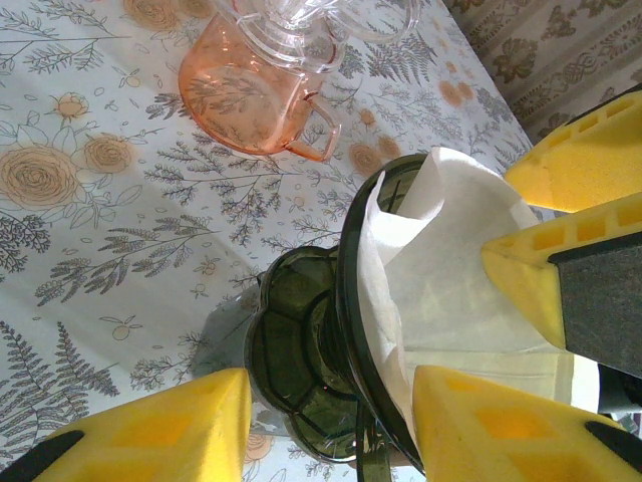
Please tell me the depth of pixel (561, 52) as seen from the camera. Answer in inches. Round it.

23 in

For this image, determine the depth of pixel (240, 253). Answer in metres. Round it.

0.27 m

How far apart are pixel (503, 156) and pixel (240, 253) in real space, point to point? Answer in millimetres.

410 mm

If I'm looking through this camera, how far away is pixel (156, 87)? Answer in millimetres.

288 mm

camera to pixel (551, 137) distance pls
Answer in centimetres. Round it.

18 cm

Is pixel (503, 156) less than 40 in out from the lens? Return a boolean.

True

